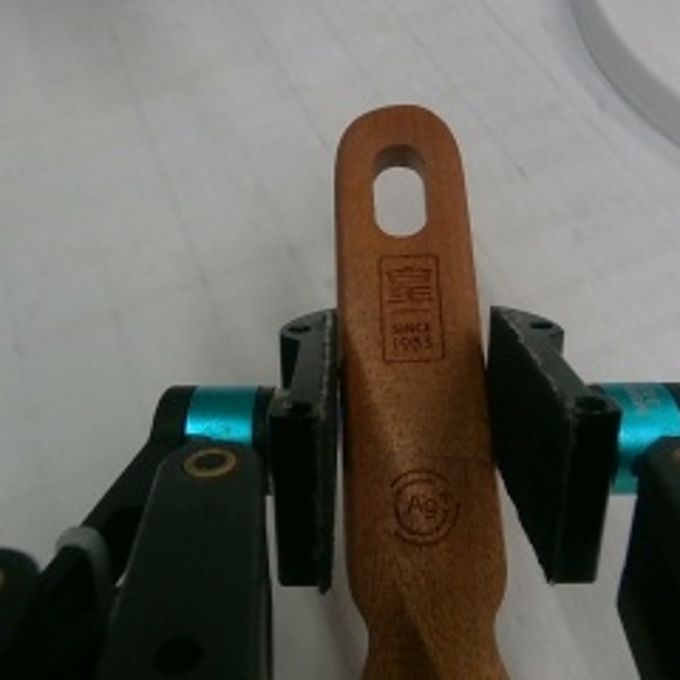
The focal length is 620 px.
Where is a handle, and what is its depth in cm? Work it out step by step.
Position in the image: (423, 517)
Edge pixels: (348, 399), (484, 389)
Apparent span = sqrt((484 - 348)^2 + (399 - 389)^2) = 136 px
Real span ≈ 1.9 cm
Depth = focal length * real span / apparent span = 620 * 1.9 / 136 = 8.7 cm
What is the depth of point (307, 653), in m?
0.117
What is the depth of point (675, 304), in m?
0.155
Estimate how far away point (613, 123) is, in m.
0.188
